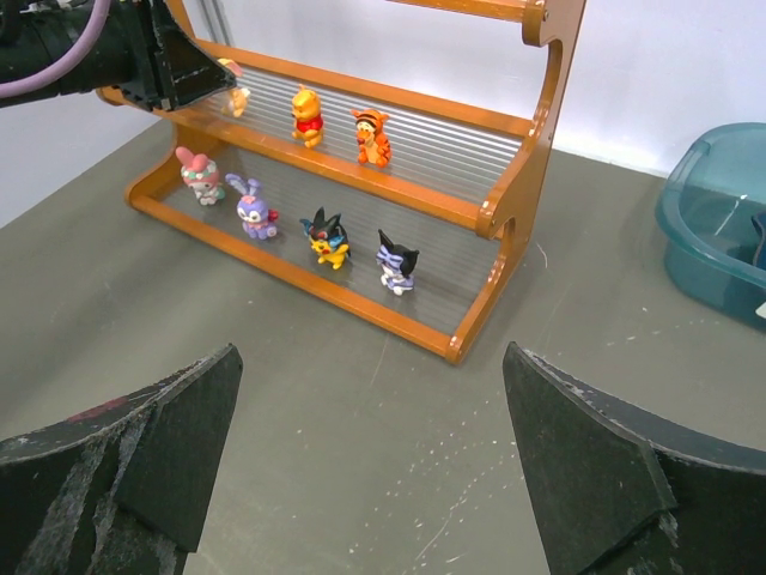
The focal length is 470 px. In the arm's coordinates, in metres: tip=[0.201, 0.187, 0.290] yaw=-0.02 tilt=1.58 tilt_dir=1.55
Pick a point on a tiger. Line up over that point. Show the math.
Tiger: at (374, 143)
Going straight down, the gripper lands at: (402, 553)
Error right in the image ≈ -0.008 m
Error up in the image ≈ 0.274 m
Image right, in the arm's axes = (cos(yaw), sin(yaw)) = (cos(-0.02), sin(-0.02)) = (1.000, -0.020)
Image up, in the arm's axes = (-sin(yaw), cos(yaw)) = (0.020, 1.000)
Move = error right × image right + error up × image up = -0.008 × (1.000, -0.020) + 0.274 × (0.020, 1.000) = (-0.003, 0.274) m
New position = tip + move = (0.201, 0.187) + (-0.003, 0.274) = (0.198, 0.461) m
Length of the move = √((-0.003)² + 0.274²) = 0.274 m
Lined up to begin with (within 0.02 m)? 0.274 ≥ 0.02, so no
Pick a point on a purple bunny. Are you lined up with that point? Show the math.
Purple bunny: at (259, 218)
Going straight down, the gripper lands at: (402, 553)
Error right in the image ≈ -0.152 m
Error up in the image ≈ 0.332 m
Image right, in the arm's axes = (cos(yaw), sin(yaw)) = (cos(-0.02), sin(-0.02)) = (1.000, -0.020)
Image up, in the arm's axes = (-sin(yaw), cos(yaw)) = (0.020, 1.000)
Move = error right × image right + error up × image up = -0.152 × (1.000, -0.020) + 0.332 × (0.020, 1.000) = (-0.145, 0.335) m
New position = tip + move = (0.201, 0.187) + (-0.145, 0.335) = (0.056, 0.522) m
Length of the move = √((-0.145)² + 0.335²) = 0.365 m
Lined up (within 0.02 m)? 0.365 ≥ 0.02, so no
